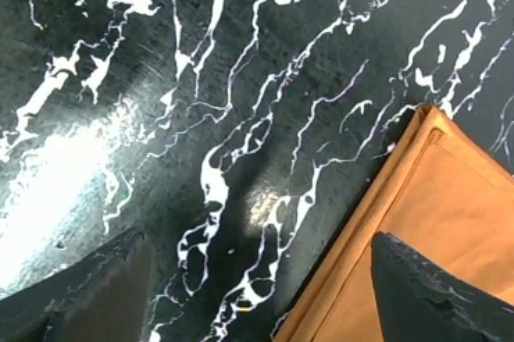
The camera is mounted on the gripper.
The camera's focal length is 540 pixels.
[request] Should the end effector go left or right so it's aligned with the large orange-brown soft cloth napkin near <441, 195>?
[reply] right
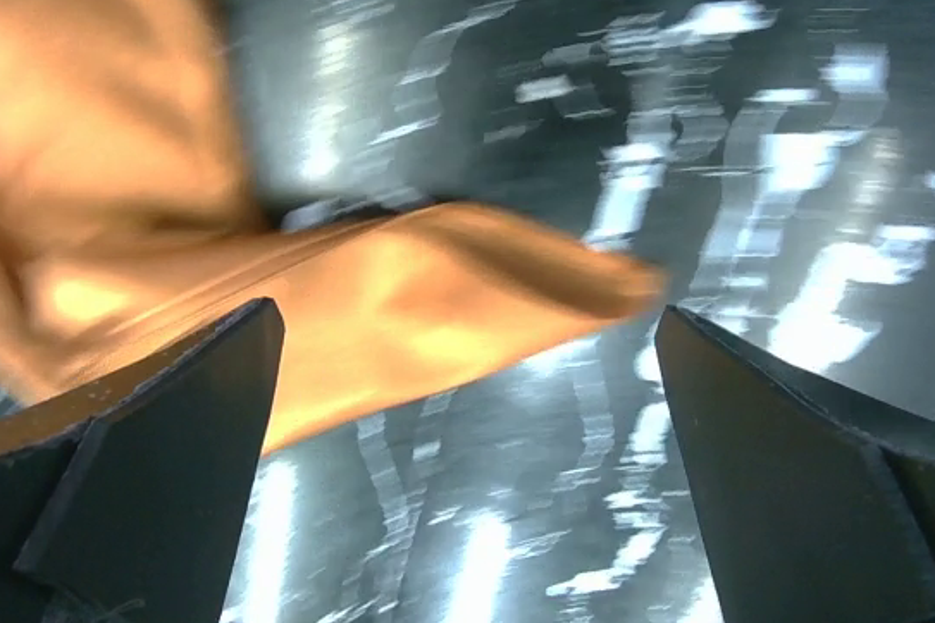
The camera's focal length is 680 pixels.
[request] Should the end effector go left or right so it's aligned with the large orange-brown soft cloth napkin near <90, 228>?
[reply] left
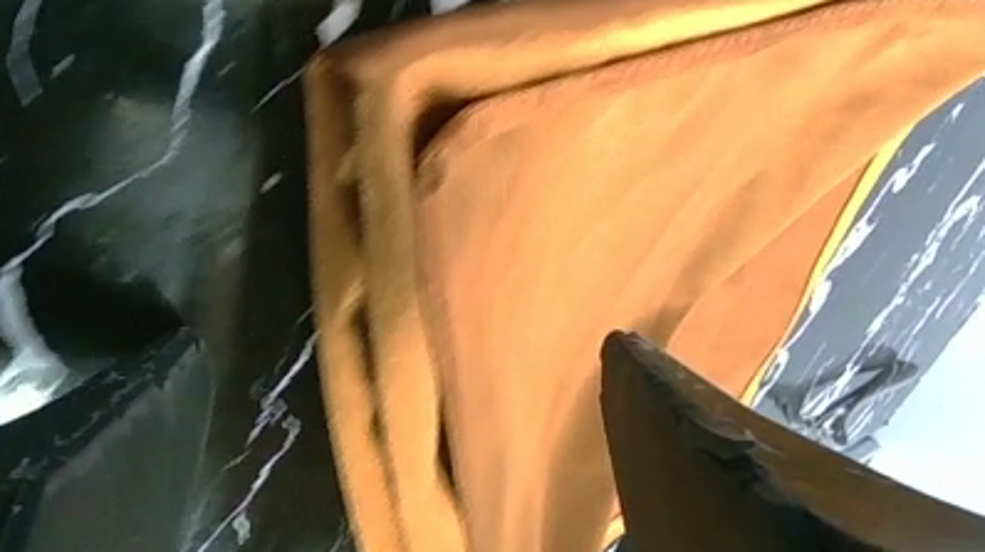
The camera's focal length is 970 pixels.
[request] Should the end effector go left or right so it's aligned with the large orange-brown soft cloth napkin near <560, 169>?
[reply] right
